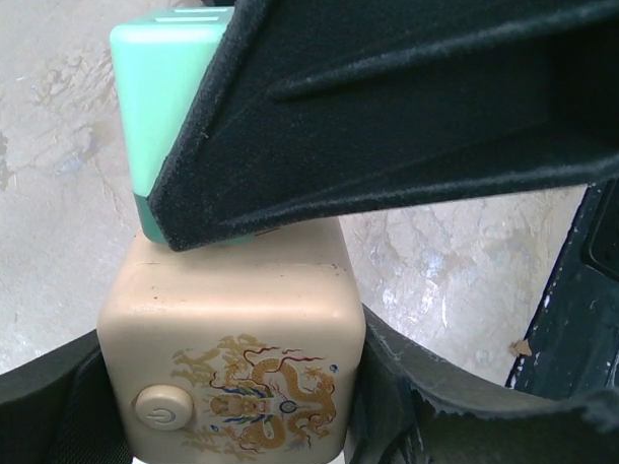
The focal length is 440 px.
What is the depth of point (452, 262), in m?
0.333
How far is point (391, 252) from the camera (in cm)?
33.0
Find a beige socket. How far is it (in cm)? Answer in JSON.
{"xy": [231, 320], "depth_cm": 8.8}
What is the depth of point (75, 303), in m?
0.296
